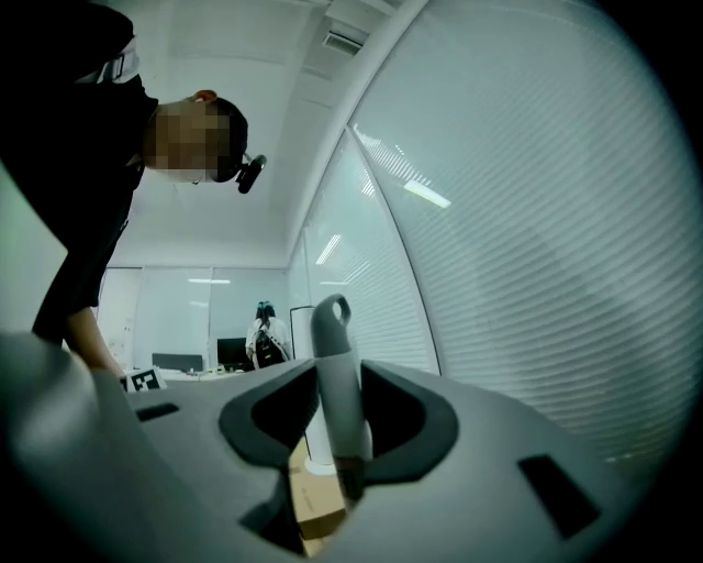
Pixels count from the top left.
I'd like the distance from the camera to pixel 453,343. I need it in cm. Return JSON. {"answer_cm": 40.3}
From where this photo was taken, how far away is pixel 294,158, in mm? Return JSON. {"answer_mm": 1939}
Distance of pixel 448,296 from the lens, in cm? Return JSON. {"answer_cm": 42.2}
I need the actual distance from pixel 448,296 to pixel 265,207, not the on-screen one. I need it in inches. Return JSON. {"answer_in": 124.5}
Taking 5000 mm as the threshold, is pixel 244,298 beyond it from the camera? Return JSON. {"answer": false}
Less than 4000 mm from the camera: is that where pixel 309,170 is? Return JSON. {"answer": true}
